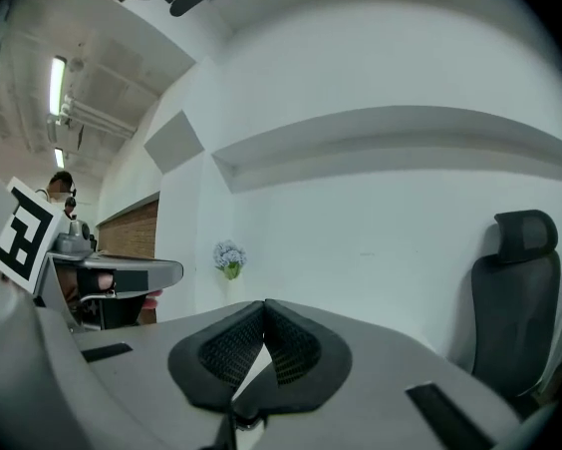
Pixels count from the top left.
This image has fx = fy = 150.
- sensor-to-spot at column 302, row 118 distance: 44.7cm
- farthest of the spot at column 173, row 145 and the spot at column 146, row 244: The spot at column 146, row 244
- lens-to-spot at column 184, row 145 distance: 57.0cm
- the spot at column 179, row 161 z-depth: 63.7cm
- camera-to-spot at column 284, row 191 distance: 61.8cm
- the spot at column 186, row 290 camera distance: 51.2cm
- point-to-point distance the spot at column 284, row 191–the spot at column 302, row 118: 28.4cm
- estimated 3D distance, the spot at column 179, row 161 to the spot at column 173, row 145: 8.7cm
